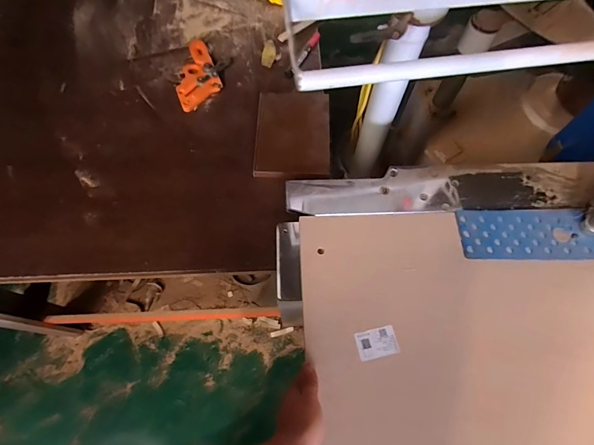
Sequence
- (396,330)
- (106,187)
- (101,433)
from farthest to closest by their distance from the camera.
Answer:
(101,433), (106,187), (396,330)

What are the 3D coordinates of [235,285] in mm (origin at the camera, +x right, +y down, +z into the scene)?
(-254, 259, 1439)

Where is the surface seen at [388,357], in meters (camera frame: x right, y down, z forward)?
(0.131, 0.194, 0.504)

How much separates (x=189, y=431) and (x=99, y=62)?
1.215 metres

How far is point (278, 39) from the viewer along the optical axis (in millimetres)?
787

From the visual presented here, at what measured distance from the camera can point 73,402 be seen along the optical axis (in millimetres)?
1270

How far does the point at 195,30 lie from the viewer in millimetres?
807

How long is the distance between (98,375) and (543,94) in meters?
1.814

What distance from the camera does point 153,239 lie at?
623mm

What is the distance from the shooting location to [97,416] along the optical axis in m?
1.263

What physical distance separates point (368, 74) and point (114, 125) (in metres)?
0.535

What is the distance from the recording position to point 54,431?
4.067 feet

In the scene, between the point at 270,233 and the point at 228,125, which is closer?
the point at 270,233

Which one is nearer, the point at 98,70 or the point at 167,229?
the point at 167,229

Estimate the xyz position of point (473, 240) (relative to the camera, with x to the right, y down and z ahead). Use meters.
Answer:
(0.264, 0.027, 0.523)

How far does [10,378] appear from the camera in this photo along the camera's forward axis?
4.192ft

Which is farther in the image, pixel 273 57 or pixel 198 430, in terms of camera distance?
pixel 198 430

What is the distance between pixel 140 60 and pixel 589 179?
919 mm

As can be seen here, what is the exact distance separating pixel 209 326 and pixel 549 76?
4.865 ft

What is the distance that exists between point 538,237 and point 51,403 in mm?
1584

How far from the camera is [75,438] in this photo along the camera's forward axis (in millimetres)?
1236

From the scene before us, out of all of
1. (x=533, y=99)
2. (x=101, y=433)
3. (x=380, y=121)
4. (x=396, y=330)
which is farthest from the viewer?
(x=101, y=433)

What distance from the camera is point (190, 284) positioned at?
1428mm
